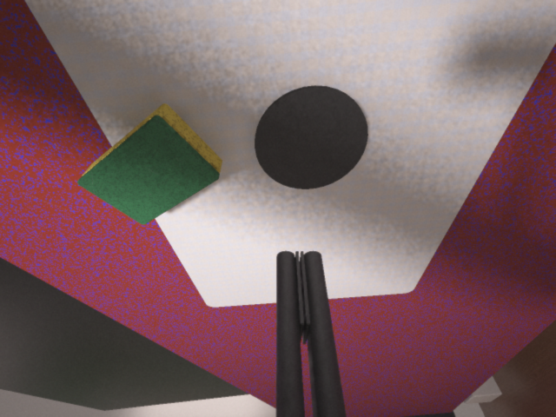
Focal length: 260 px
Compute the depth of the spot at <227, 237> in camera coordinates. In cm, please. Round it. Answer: Roughly 28 cm from the viewpoint.
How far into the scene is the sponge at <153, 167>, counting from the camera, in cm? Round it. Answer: The camera is 19 cm from the sponge at <153, 167>.
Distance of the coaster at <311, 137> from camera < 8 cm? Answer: No.
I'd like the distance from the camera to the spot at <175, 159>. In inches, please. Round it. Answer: 7 in, roughly.
